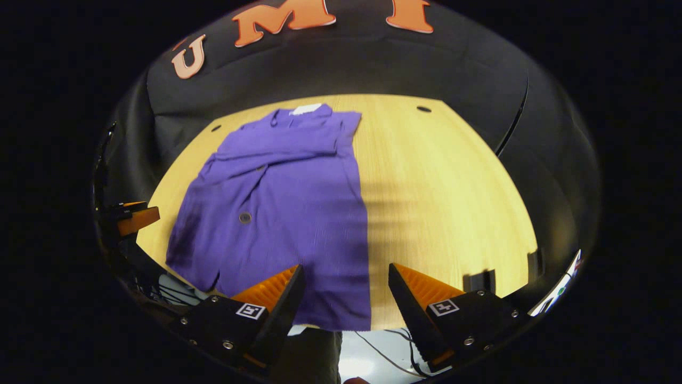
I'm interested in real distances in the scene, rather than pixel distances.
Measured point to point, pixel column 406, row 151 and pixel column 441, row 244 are 0.22 m apart.
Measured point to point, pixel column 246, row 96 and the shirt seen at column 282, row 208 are 0.67 m apart.
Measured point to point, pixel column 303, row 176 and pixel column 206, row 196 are 0.20 m apart.
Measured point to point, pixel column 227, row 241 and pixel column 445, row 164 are 0.43 m apart.
